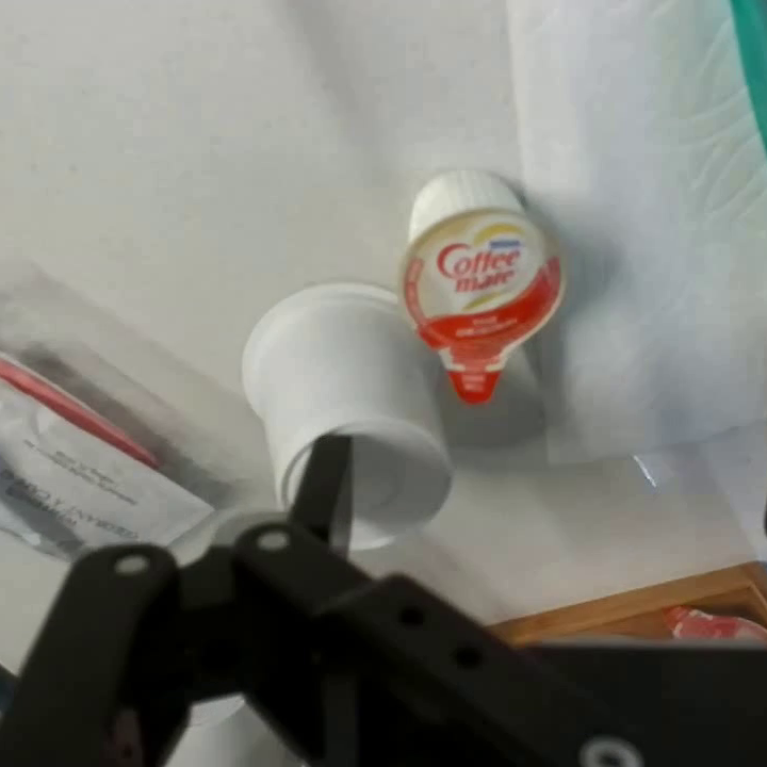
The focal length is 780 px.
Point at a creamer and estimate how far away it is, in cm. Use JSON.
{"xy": [483, 276], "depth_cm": 15.8}
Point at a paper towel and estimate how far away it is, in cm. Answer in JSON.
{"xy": [640, 320], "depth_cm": 20.4}
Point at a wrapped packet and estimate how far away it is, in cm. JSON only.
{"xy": [54, 458], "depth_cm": 18.8}
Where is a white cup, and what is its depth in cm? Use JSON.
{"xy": [338, 394], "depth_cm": 15.8}
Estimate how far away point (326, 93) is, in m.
0.159
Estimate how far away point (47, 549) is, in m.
0.208
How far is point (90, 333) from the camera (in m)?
0.179
